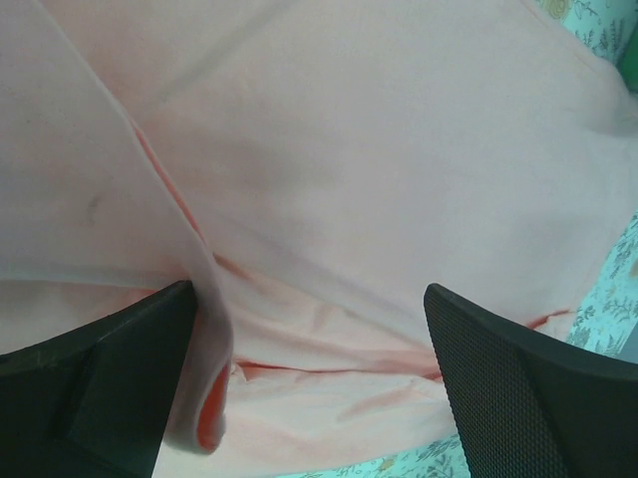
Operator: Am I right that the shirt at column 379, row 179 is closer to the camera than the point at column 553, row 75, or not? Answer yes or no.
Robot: yes
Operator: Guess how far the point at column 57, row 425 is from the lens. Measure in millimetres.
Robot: It's roughly 72 millimetres from the lens.
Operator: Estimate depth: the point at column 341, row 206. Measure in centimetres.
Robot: That's 20.7 centimetres.
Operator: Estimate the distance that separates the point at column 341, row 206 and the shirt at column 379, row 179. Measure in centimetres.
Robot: Just about 2.7 centimetres.
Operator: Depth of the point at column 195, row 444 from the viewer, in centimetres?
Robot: 15.6 centimetres or so.
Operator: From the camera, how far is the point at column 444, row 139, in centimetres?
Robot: The camera is 22.6 centimetres from the point at column 444, row 139.
